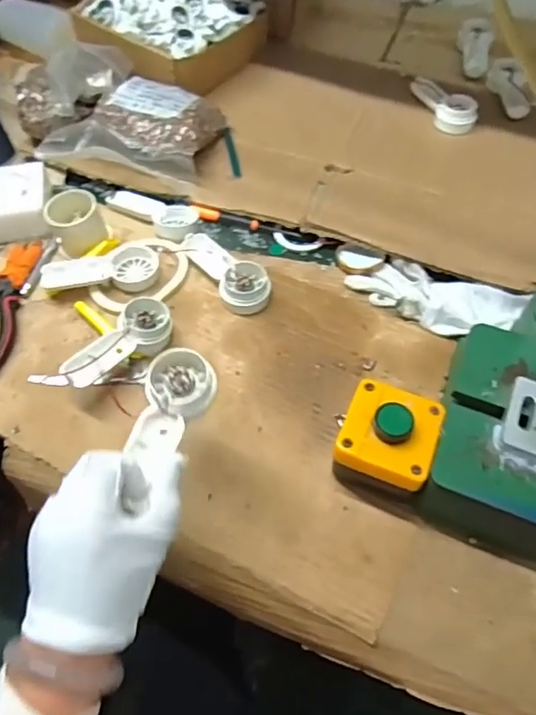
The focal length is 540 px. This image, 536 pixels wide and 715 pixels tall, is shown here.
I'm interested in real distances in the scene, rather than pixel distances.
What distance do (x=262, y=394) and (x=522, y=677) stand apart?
0.909 ft

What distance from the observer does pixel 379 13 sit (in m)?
0.88

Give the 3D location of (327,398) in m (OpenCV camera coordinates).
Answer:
(0.052, 0.036, 0.478)

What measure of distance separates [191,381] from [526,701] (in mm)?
303

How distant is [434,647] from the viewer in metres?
0.38

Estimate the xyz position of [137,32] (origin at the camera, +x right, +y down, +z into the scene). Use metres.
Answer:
(-0.160, -0.397, 0.664)

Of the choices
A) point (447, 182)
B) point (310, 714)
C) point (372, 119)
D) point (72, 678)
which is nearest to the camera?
point (72, 678)

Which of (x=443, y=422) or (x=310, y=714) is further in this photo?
(x=310, y=714)

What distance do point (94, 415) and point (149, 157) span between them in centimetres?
29.9

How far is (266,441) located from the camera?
0.46 meters

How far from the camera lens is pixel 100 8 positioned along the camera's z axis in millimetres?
678

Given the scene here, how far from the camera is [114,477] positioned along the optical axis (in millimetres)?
316

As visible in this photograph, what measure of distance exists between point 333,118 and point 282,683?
939 millimetres

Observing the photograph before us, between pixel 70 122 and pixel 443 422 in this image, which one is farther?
pixel 70 122

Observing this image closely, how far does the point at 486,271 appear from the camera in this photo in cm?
54.1

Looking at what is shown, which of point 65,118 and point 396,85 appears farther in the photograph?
point 396,85

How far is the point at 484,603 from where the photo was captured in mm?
391

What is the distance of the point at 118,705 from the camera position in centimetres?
42.4

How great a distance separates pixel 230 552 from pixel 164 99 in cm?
50.7

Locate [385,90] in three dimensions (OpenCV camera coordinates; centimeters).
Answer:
(15.7, -35.7, 72.7)

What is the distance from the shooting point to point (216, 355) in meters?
0.51

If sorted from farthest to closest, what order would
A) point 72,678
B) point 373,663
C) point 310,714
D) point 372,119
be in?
point 310,714, point 372,119, point 373,663, point 72,678

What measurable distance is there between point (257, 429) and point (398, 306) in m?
0.18
